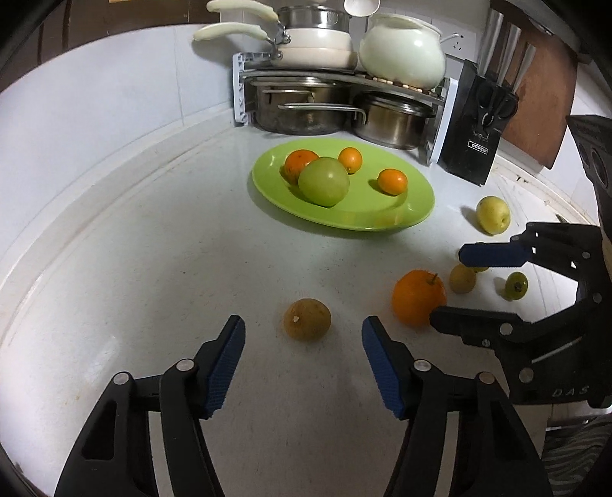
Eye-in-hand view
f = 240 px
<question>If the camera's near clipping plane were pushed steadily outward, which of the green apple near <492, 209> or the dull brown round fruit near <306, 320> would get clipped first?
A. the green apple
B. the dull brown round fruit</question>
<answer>B</answer>
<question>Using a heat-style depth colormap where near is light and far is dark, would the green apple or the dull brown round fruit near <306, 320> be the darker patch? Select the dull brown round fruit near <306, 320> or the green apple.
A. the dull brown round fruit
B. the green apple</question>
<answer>B</answer>
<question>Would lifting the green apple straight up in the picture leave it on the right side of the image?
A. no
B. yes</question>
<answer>B</answer>
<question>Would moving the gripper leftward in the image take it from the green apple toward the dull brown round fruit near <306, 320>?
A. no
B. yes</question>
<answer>B</answer>
